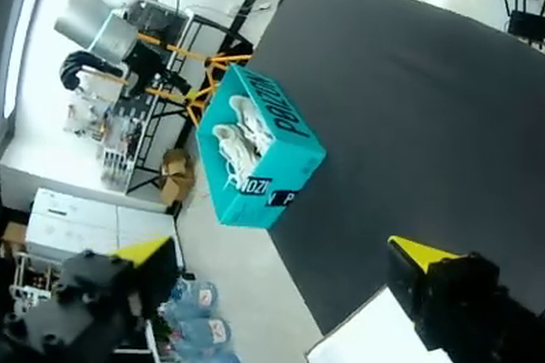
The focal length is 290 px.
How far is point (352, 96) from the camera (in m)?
0.655
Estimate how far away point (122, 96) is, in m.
2.790
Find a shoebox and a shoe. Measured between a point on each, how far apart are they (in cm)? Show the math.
Shoebox: at (284, 171), depth ≈ 65.6 cm
Shoe: at (249, 121), depth ≈ 80.8 cm
Difference across the image ≈ 15.6 cm
Depth difference = 80.8 - 65.6 = 15.2 cm
Straight-line distance = √(difference across the image² + depth difference²) = √(15.6² + 15.2²) = 21.8 cm
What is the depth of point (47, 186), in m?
2.650
